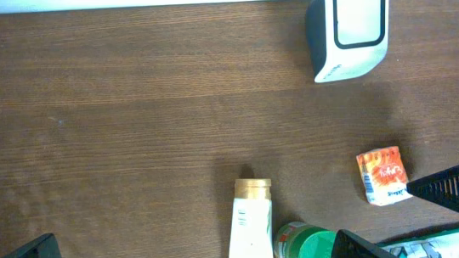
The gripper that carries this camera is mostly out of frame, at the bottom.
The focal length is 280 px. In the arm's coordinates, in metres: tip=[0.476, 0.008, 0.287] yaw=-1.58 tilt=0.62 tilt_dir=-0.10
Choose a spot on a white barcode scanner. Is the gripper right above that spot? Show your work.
White barcode scanner: pixel (347, 19)
Going straight down, the gripper lands at: (182, 207)
Offset right in the image ≈ 0.208 m
Offset up in the image ≈ 0.246 m
Image right, in the arm's axes = (cos(yaw), sin(yaw)) = (cos(-1.58), sin(-1.58)) = (-0.009, -1.000)
Image up, in the arm's axes = (-sin(yaw), cos(yaw)) = (1.000, -0.009)
Move = offset right × image right + offset up × image up = 0.208 × (-0.009, -1.000) + 0.246 × (1.000, -0.009) = (0.244, -0.210) m
Goal = tip + move = (0.476, 0.008) + (0.244, -0.210) = (0.720, -0.202) m
Length of the move = √(0.244² + (-0.210)²) = 0.322 m
Lined up (within 0.02 m)? 0.322 ≥ 0.02, so no
